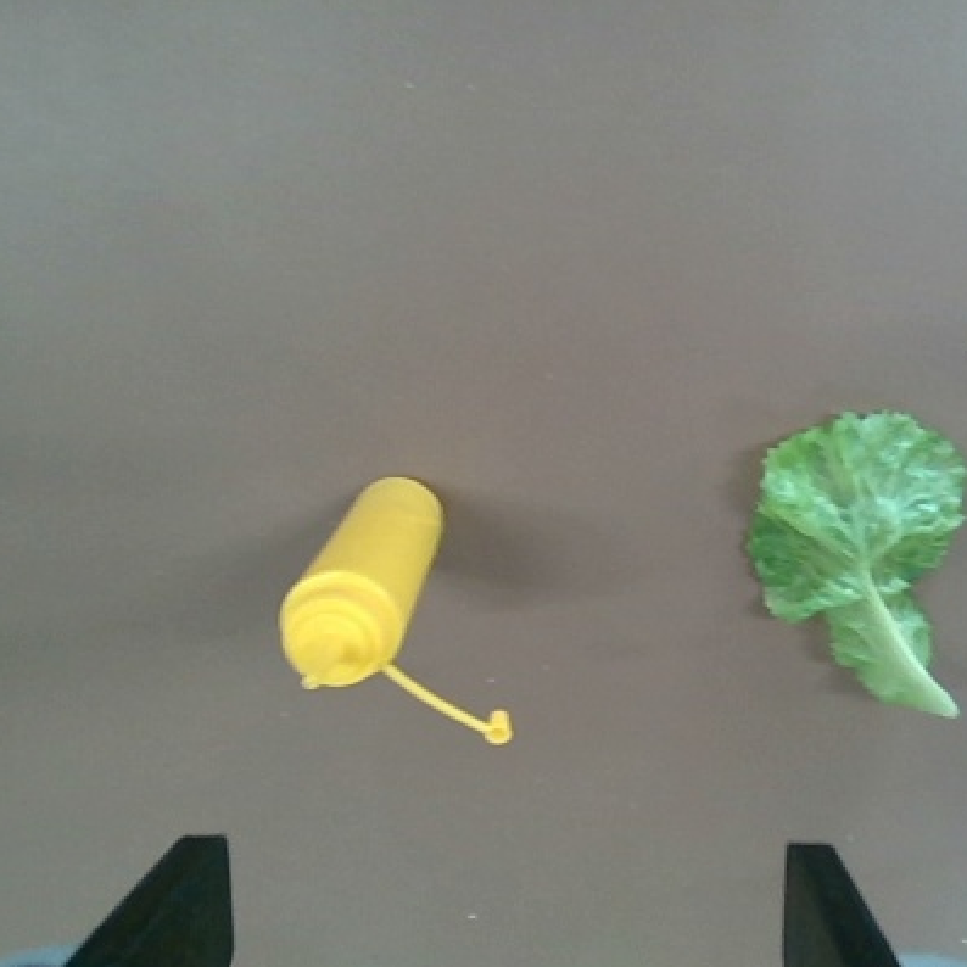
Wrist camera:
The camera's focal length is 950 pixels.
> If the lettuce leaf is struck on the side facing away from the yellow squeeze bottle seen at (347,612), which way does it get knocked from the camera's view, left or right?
left
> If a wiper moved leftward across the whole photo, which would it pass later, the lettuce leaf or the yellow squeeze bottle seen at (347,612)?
the yellow squeeze bottle
